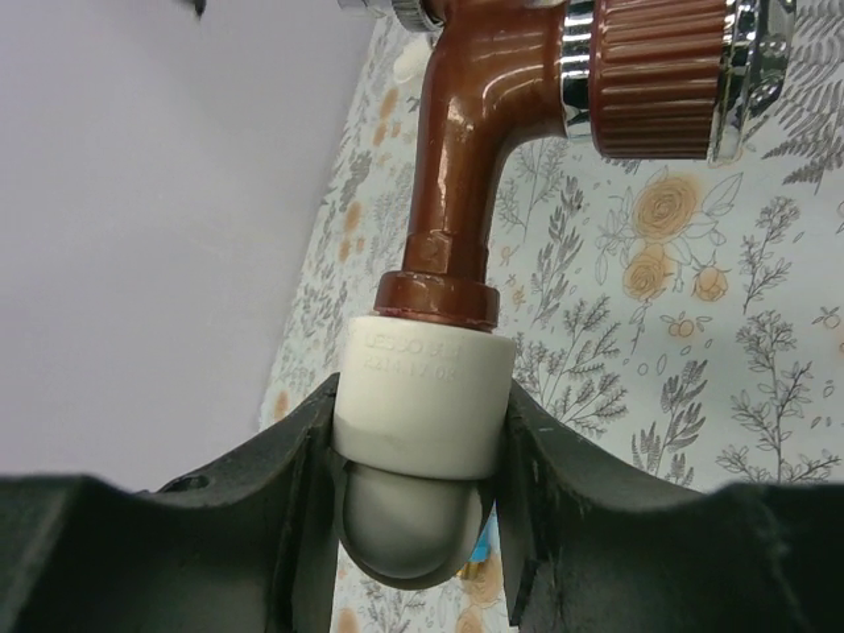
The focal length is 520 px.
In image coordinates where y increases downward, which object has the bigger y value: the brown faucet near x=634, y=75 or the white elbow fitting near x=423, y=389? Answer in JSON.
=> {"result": "the white elbow fitting"}
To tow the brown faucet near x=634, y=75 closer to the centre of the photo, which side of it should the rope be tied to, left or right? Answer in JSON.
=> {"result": "left"}
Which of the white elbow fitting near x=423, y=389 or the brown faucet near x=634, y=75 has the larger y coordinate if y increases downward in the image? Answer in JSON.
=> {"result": "the white elbow fitting"}
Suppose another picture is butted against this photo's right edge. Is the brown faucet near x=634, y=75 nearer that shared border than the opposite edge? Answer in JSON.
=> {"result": "yes"}
